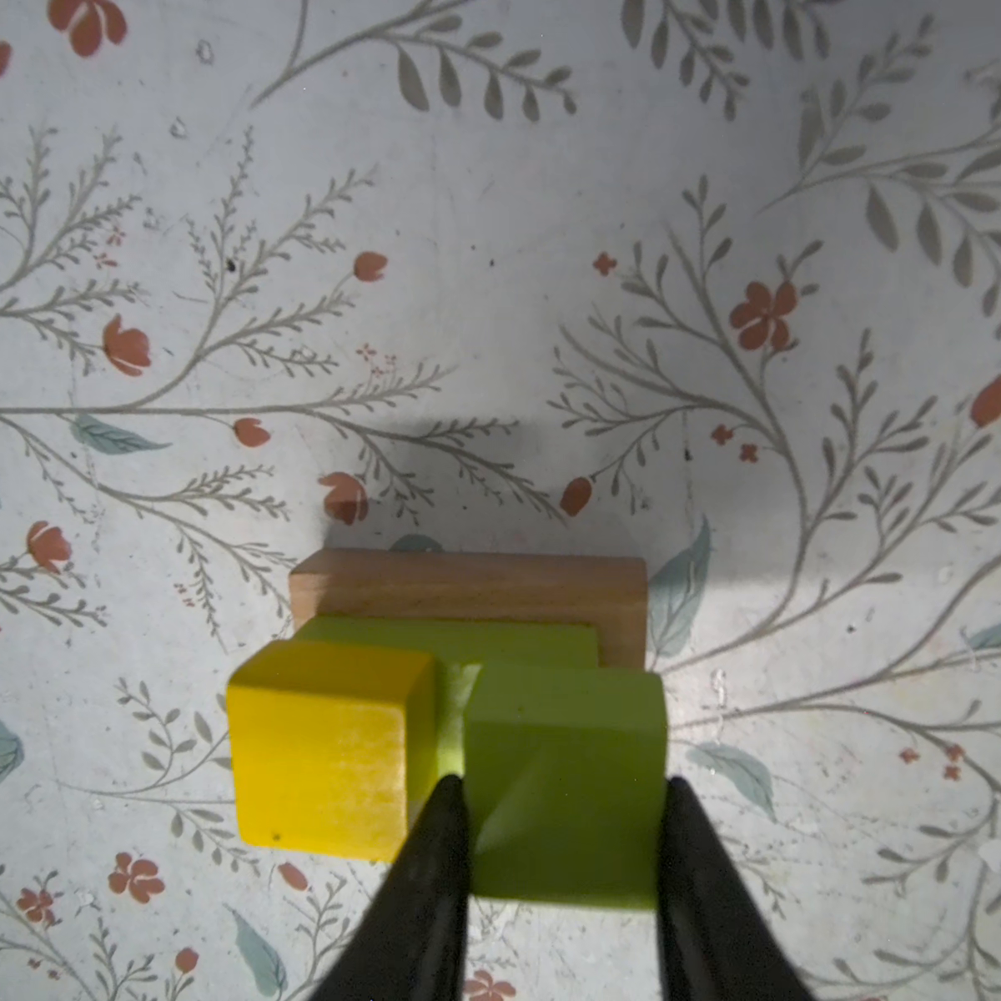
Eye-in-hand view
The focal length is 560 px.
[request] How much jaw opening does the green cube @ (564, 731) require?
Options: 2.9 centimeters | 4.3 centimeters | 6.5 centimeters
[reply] 2.9 centimeters
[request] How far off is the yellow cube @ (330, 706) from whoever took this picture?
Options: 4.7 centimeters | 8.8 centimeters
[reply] 8.8 centimeters
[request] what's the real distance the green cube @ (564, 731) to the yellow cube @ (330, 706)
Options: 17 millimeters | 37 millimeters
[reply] 37 millimeters
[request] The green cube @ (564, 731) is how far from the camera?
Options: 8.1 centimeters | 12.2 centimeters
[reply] 8.1 centimeters
